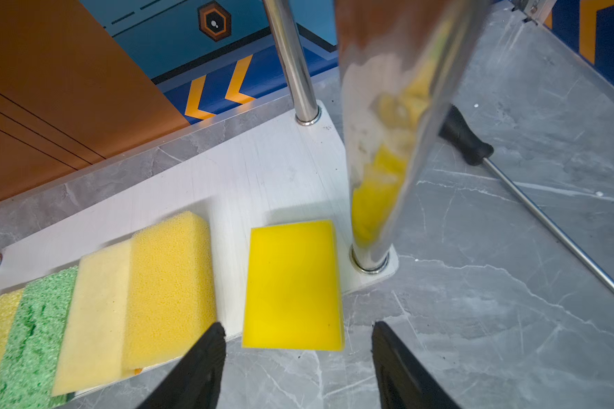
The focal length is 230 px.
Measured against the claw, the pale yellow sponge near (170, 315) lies left.
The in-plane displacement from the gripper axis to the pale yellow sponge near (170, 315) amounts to 10 cm left and 7 cm down.
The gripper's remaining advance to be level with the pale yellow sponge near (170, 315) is 7 cm.
